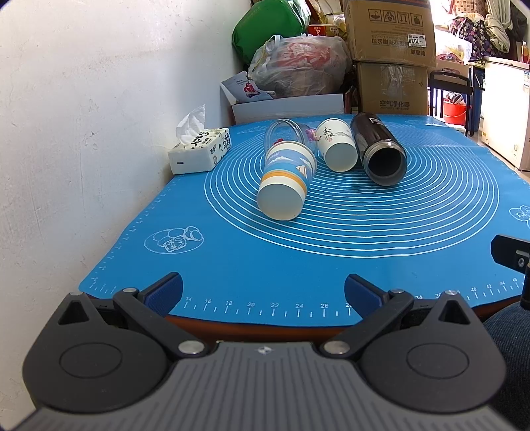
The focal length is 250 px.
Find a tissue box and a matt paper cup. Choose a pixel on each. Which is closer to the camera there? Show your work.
Tissue box: at (208, 147), depth ≈ 42.6 cm
Matt paper cup: at (290, 168), depth ≈ 26.8 cm
Depths: 26.8 < 42.6
Closer: matt paper cup
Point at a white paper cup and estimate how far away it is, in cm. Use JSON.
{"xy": [335, 144], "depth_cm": 33.3}
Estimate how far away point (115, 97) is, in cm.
30.8
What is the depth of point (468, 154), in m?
0.357
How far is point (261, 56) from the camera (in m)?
0.757
